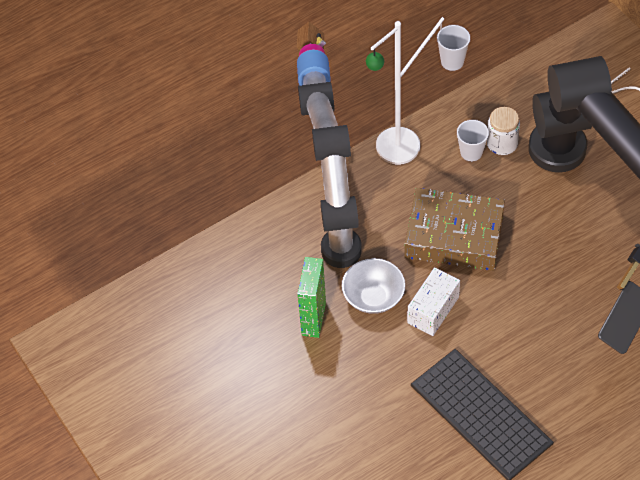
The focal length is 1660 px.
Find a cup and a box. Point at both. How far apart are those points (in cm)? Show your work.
Cup: at (453, 46), depth ≈ 382.5 cm
Box: at (454, 229), depth ≈ 369.9 cm
Offset in the image plane ≈ 42.3 cm
Depth offset = 382.5 − 369.9 = 12.6 cm
Straight-line distance = √(offset in the image plane² + depth offset²) = √(42.3² + 12.6²) = 44.1 cm
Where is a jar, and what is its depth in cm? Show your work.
Pixel: (503, 130)
Edges: (502, 154), (505, 107)
Apparent span = √((505 − 502)² + (154 − 107)²) = 47 px
Physical span ≈ 11.2 cm
Depth = focal length × physical span / apparent span = 1660 × 11.2 / 47 = 395.6 cm
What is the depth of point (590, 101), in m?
3.52
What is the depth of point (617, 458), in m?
3.44
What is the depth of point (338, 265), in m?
3.71
